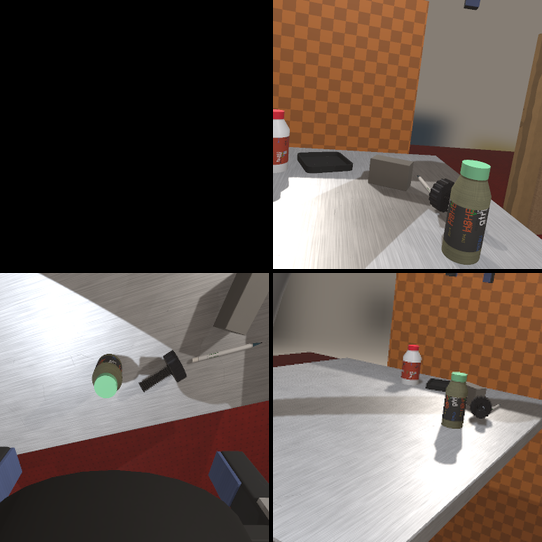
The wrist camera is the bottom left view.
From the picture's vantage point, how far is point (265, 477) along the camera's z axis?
1.766m

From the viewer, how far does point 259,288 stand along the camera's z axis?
0.303m

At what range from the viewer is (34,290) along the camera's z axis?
1.058 feet

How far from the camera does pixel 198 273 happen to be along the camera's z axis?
1.091 ft

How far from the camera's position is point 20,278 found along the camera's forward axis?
316 mm

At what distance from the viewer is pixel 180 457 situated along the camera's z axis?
1.629m

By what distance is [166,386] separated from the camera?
0.392m
